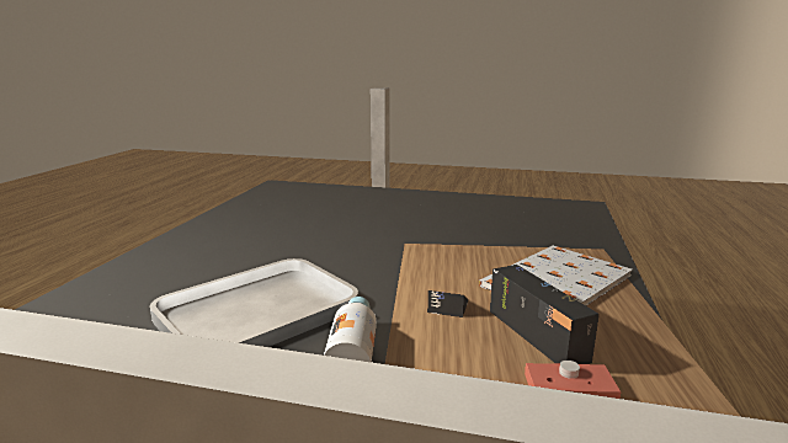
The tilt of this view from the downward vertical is 71 deg.
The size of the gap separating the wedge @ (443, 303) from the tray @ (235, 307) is 10.3 centimetres.
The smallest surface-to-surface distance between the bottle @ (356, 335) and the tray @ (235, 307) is 2.2 centimetres.
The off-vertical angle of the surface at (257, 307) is 90 deg.
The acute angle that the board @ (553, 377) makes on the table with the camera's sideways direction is 2 deg.
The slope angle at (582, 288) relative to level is 0 deg.
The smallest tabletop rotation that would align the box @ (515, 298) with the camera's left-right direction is 66 deg.
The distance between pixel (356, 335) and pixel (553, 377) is 22.4 centimetres.
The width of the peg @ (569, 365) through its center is 2.1 centimetres.
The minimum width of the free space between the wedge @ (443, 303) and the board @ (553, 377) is 14.2 centimetres.
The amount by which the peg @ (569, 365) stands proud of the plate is 1.0 centimetres.
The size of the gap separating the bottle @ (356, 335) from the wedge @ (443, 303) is 8.7 centimetres.
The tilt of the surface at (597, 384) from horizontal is 1 deg.
